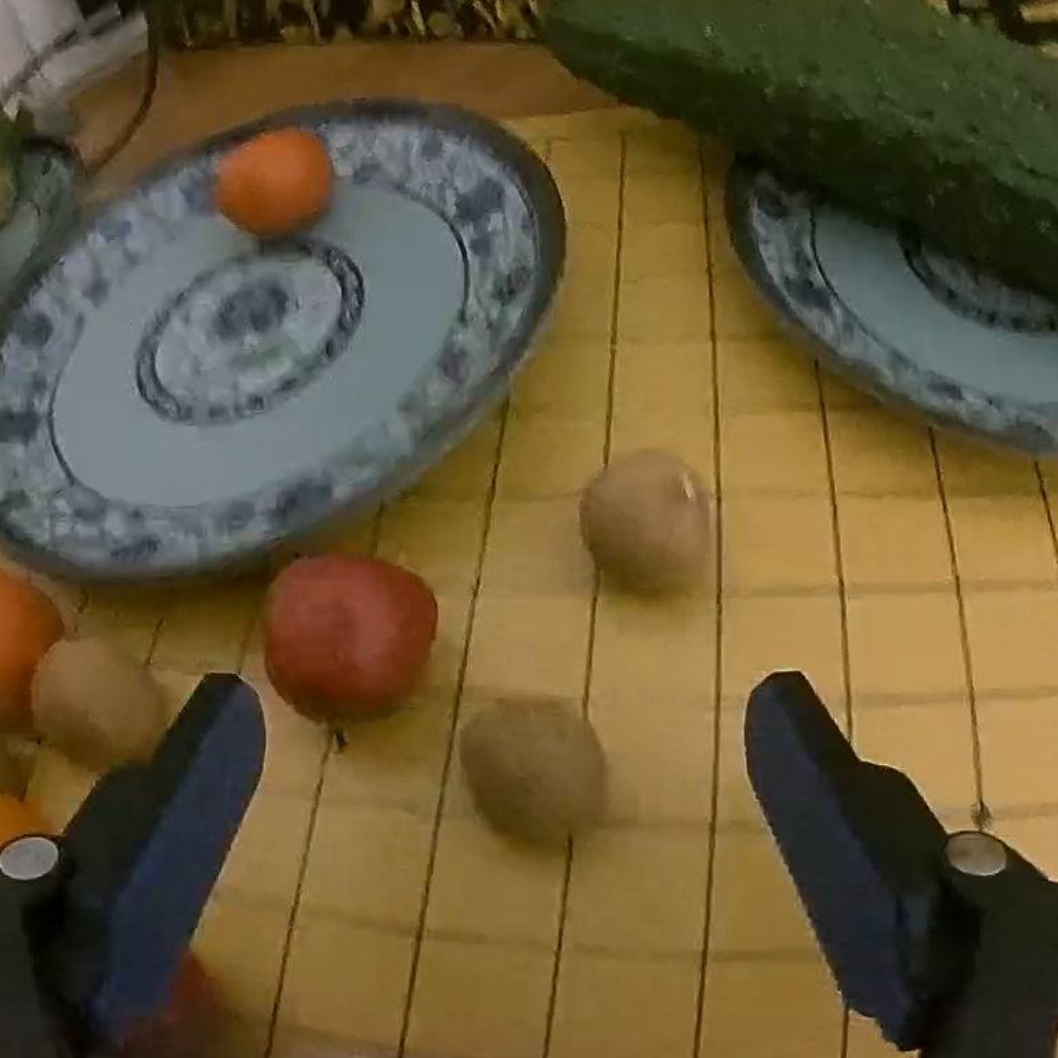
**distance from the red fruit at 350,630 to the tan round fruit at 533,760? Roughly is fine. Reply in plain English.**
About 37mm apart.

**Distance of the tan round fruit at 533,760 from the lens? Roughly is fine. Reply in plain English.**
131mm from the camera.

**how wide the red fruit at 350,630 is? Roughly is fine. Reply in plain English.**
About 29mm.

**Could you figure out which of the big blue-patterned plate at 188,392 and the red fruit at 350,630 is farther away? Reply in plain English.**
The big blue-patterned plate is more distant.

